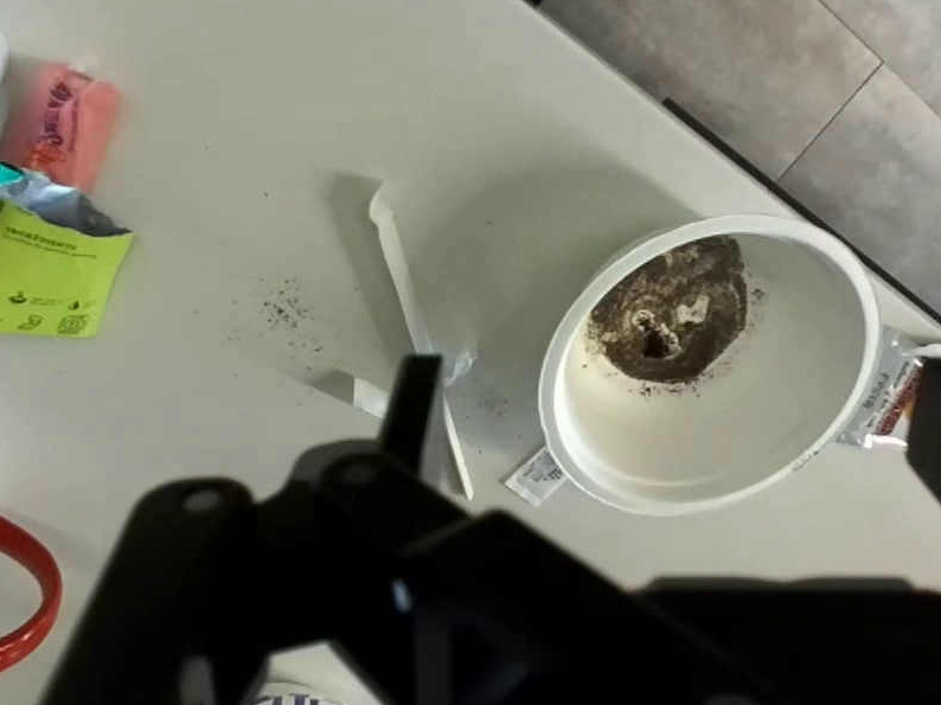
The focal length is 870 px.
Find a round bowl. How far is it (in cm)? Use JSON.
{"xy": [788, 385], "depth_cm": 41.9}
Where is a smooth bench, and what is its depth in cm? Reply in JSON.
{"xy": [255, 101], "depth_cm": 33.3}
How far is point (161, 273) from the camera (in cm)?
36.0
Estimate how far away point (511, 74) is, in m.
0.35
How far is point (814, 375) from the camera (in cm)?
40.9
